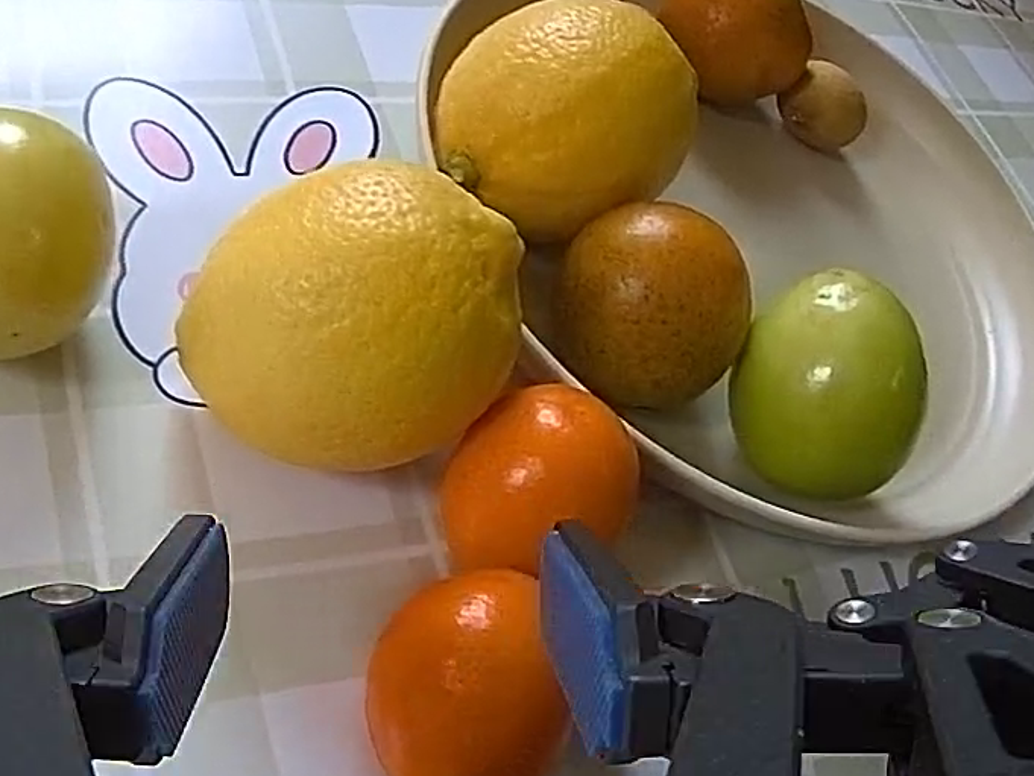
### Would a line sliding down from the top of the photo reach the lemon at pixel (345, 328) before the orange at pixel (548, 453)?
yes

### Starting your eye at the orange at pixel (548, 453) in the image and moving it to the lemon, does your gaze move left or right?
left

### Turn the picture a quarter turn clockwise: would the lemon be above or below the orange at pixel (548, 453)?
above

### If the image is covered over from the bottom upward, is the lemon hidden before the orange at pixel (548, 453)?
no

